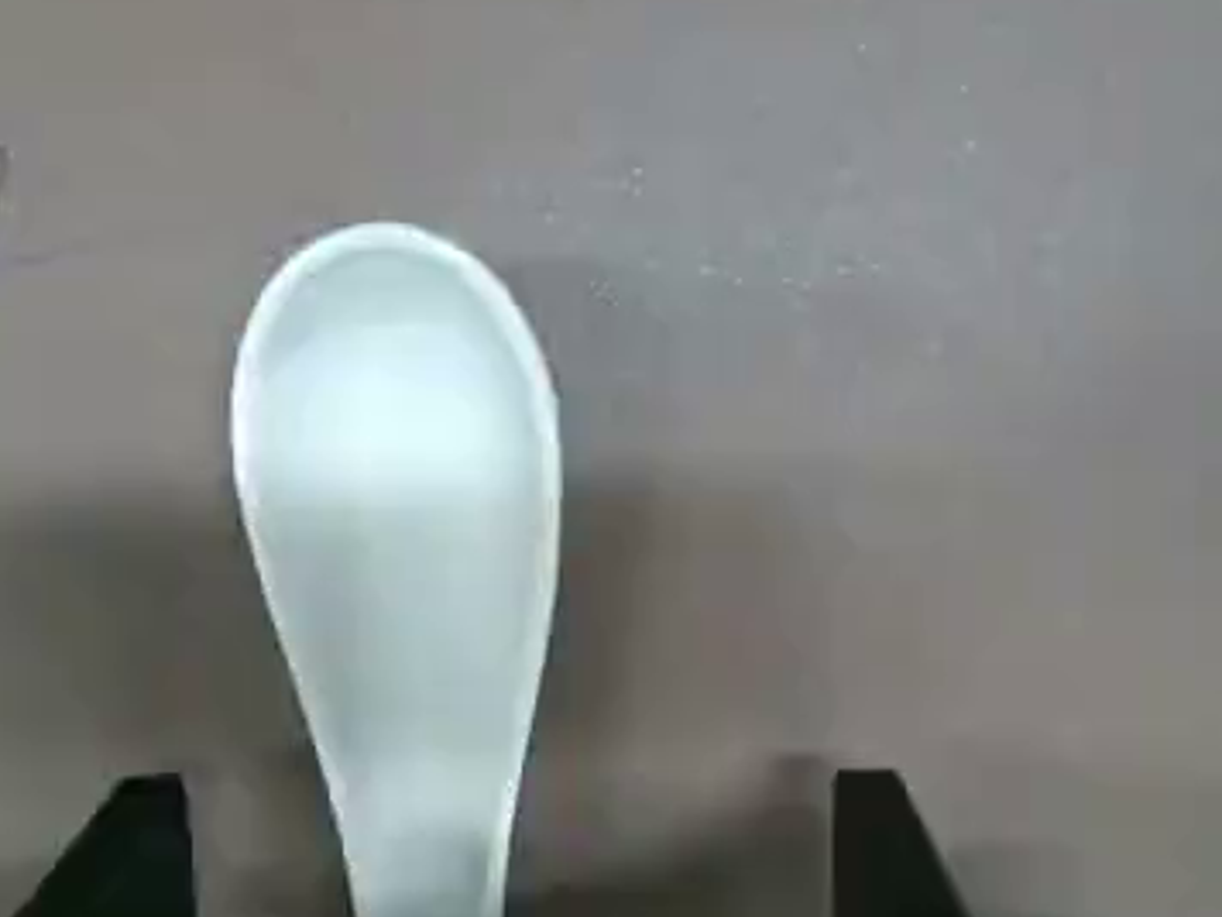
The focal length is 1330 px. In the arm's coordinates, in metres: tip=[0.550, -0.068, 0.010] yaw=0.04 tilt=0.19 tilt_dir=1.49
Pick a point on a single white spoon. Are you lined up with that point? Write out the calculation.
Single white spoon: pixel (393, 578)
Where the gripper would land: (522, 804)
Offset right in the image ≈ -0.014 m
Offset up in the image ≈ 0.028 m
Image right, in the arm's axes = (cos(yaw), sin(yaw)) = (cos(0.04), sin(0.04)) = (0.999, 0.040)
Image up, in the arm's axes = (-sin(yaw), cos(yaw)) = (-0.040, 0.999)
Move = offset right × image right + offset up × image up = -0.014 × (0.999, 0.040) + 0.028 × (-0.040, 0.999) = (-0.015, 0.027) m
Target = tip + move = (0.550, -0.068) + (-0.015, 0.027) = (0.535, -0.041) m
Distance to move = √((-0.015)² + 0.027²) = 0.031 m
Lined up (within 0.02 m)? 0.031 ≥ 0.02, so no
